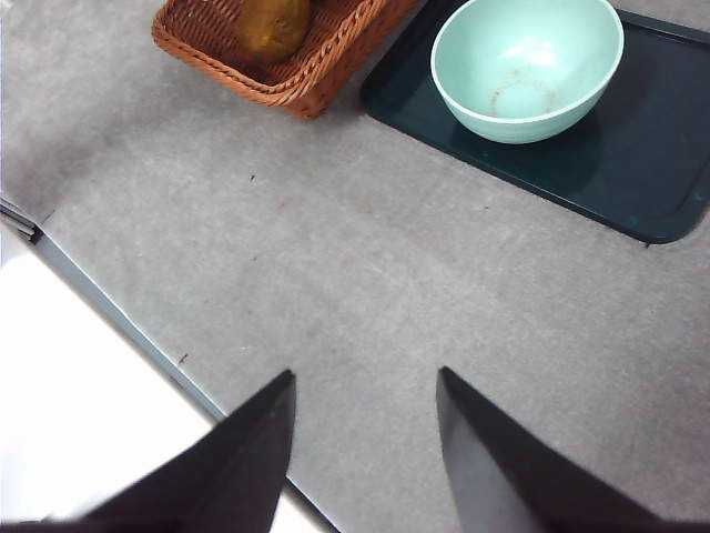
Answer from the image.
> Determine the axial distance between the fingertips and the bowl at (526, 67).
306 mm.
> teleop check: sideways distance from claw to the bowl at (526, 67)?
Right by 123 mm.
> How should the TCP move vertically in its camera image, up or down, to point straight at the bowl at (526, 67)?
Up.
